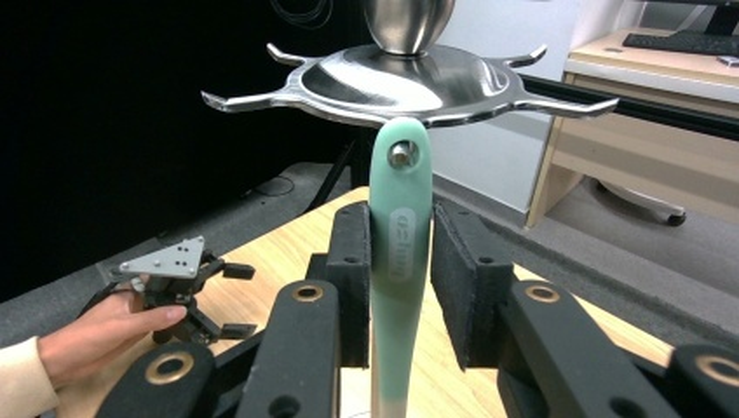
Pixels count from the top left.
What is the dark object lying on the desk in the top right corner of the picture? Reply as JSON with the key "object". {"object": "keyboard"}
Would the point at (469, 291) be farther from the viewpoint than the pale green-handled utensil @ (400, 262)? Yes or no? No
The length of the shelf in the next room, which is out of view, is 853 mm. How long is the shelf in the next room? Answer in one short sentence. The shelf in the next room is 853 mm long.
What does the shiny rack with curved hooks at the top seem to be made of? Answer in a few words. Shiny metal, likely stainless steel
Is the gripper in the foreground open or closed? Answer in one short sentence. The gripper is closed around the handle between its fingers.
